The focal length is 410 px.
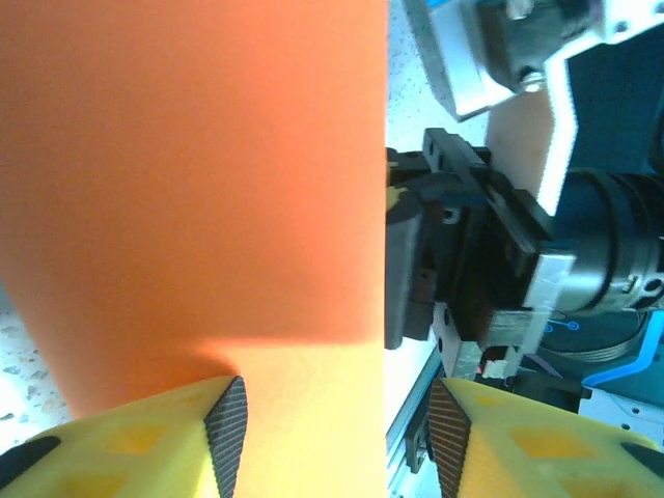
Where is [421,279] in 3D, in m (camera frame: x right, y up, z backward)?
(0.032, -0.011, -0.143)

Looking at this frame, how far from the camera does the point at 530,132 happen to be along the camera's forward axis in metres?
0.127

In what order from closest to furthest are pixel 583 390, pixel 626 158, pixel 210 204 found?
pixel 210 204, pixel 583 390, pixel 626 158

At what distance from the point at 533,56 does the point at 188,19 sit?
88 millimetres

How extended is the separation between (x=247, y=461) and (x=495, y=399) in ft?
0.228

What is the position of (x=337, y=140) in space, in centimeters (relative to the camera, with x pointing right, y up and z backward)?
(0.1, 2.1, -7.7)

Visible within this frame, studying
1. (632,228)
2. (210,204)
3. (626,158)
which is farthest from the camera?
(626,158)

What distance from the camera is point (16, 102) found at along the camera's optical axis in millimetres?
69

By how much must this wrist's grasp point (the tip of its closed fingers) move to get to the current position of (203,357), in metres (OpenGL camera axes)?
(-0.031, 0.009, -0.001)

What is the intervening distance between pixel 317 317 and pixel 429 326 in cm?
7.7

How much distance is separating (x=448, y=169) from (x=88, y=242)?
0.117m

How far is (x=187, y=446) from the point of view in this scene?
6.2 cm

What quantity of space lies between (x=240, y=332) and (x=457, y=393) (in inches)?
1.90

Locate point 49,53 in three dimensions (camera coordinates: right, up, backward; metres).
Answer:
(-0.047, 0.032, -0.066)

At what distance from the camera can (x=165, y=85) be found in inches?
2.74

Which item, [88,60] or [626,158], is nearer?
[88,60]

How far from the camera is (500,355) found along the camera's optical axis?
13.6 cm

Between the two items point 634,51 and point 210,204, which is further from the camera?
point 634,51

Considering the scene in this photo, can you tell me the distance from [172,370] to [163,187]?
0.044 m

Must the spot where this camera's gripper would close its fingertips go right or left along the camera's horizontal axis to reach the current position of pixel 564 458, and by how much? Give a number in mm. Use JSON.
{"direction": "right", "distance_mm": 34}

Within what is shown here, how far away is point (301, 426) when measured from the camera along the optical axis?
4.15 inches

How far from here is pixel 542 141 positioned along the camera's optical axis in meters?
0.122

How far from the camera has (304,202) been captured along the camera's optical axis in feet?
0.264

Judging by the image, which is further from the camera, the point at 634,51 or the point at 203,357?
the point at 634,51

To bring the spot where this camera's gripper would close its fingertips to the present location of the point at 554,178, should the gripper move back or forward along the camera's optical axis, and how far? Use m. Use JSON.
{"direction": "forward", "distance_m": 0.032}

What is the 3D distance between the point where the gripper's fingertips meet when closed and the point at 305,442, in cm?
2.5

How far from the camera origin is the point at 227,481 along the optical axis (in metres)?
0.081
